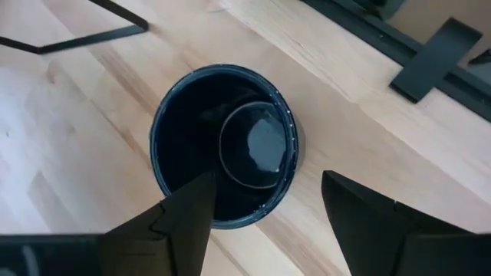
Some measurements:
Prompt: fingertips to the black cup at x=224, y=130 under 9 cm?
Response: no

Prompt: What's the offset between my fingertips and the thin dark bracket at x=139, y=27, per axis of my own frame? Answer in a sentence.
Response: To touch the thin dark bracket at x=139, y=27, the robot must shift its gripper 13.9 cm left, 8.1 cm up and 22.2 cm forward.

